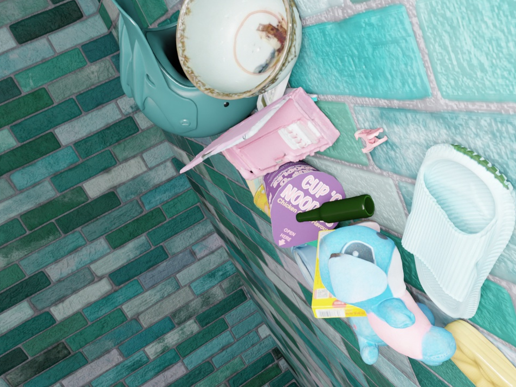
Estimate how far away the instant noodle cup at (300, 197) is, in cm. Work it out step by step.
Edge pixels: (300, 160), (300, 245)
Real span ~ 13.8 cm
Span in the image = 245 - 160 = 85 px
Focal length ~ 500 px
Distance from the camera = focal length * real span / span in the image = 500 * 13.8 / 85 = 81.2 cm
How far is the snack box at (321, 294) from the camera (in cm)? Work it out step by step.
Edge pixels: (319, 231), (351, 317)
Real span ~ 13.3 cm
Span in the image = sqrt((351 - 319)**2 + (317 - 231)**2) = 92 px
Distance from the camera = focal length * real span / span in the image = 500 * 13.3 / 92 = 72.3 cm
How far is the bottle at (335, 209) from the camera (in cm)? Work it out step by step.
Edge pixels: (296, 219), (374, 204)
Real span ~ 11.4 cm
Span in the image = sqrt((374 - 296)**2 + (219 - 204)**2) = 79 px
Distance from the camera = focal length * real span / span in the image = 500 * 11.4 / 79 = 72.2 cm
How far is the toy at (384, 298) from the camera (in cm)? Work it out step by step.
Edge pixels: (343, 226), (431, 365)
Real span ~ 20.4 cm
Span in the image = sqrt((431 - 343)**2 + (365 - 226)**2) = 165 px
Distance from the camera = focal length * real span / span in the image = 500 * 20.4 / 165 = 61.8 cm
